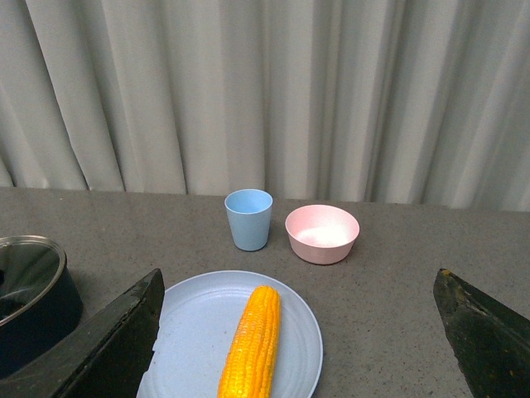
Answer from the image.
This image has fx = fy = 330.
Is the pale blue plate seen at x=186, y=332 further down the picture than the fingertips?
Yes.
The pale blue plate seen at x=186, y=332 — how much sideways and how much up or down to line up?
107mm left and 274mm down.
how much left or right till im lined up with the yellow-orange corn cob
Estimate: 22mm left.
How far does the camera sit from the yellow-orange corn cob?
It's 346mm away.
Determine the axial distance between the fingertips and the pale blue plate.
That'd be 198mm.
